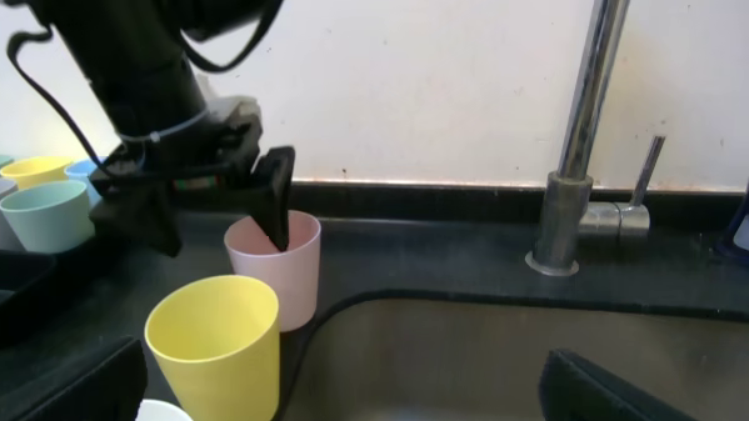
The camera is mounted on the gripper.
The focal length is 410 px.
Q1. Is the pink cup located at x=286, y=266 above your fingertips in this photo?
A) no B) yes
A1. B

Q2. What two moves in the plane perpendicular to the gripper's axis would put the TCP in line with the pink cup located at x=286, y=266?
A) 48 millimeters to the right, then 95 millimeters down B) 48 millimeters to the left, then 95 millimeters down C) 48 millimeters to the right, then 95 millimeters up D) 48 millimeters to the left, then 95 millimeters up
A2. B

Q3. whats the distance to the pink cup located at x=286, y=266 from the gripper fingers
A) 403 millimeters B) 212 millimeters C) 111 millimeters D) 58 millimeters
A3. B

